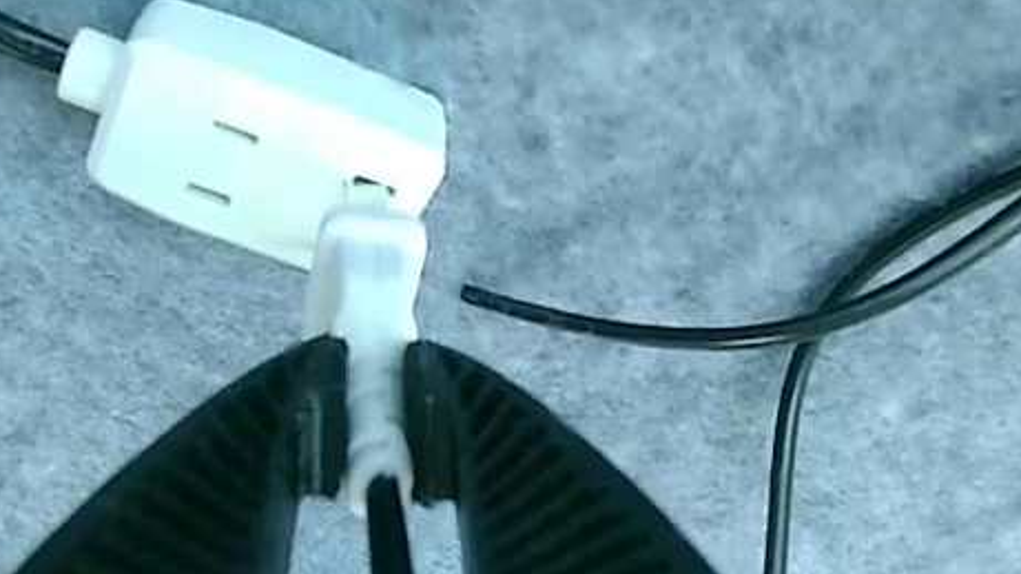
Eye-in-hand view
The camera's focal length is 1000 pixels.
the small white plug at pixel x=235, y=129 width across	0.032m
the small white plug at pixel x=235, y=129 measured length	0.055m
